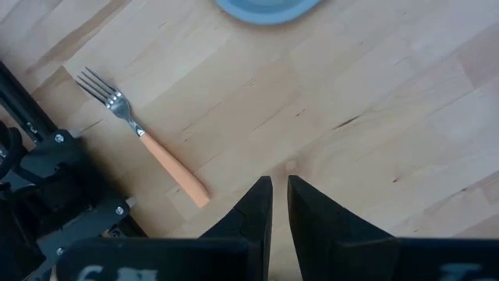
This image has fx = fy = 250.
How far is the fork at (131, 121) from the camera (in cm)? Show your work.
Real size: about 20.5 cm
Opposite edges: (82, 71), (209, 199)
Size in pixels = sqrt((209 - 82)^2 + (199 - 71)^2) = 180 px
Distance from the camera = focal length * real size / size in pixels = 250 * 20.5 / 180 = 28.5 cm
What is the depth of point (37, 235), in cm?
24.8
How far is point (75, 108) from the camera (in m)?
0.29
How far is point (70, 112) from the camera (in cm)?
29.5
